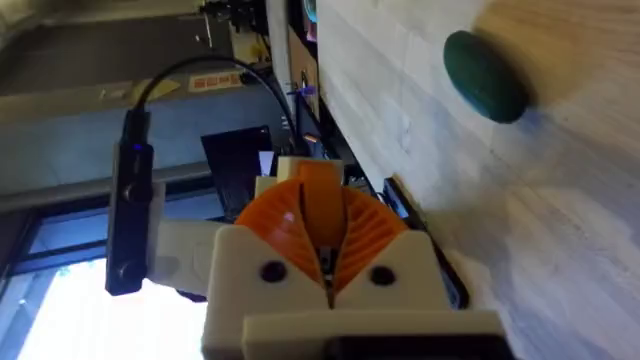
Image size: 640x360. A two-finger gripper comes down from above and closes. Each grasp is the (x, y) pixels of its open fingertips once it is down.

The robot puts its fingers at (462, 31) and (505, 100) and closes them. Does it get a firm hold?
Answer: No

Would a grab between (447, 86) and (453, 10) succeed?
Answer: No

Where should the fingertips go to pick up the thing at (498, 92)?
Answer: [[484, 13], [492, 126]]

